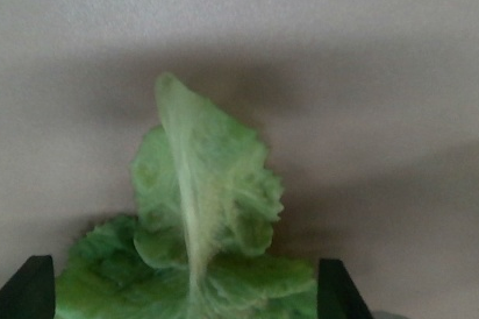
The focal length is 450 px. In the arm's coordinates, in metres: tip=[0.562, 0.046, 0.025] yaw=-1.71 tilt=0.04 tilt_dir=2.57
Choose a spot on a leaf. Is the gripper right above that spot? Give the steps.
Leaf: at (194, 279)
Where the gripper would land: (192, 256)
Offset right in the picture ≈ 0.000 m
Offset up in the picture ≈ -0.010 m
Picture right, in the arm's axes = (cos(yaw), sin(yaw)) = (cos(-1.71), sin(-1.71)) = (-0.139, -0.990)
Picture up, in the arm's axes = (-sin(yaw), cos(yaw)) = (0.990, -0.139)
Move = offset right * picture right + offset up * picture up = 0.000 * (-0.139, -0.990) + (-0.010) * (0.990, -0.139) = (-0.010, 0.001) m
Target = tip + move = (0.562, 0.046) + (-0.010, 0.001) = (0.552, 0.047) m
Length of the move = sqrt((-0.010)^2 + 0.001^2) = 0.010 m
Lined up (within 0.02 m)? 0.010 < 0.02, so yes
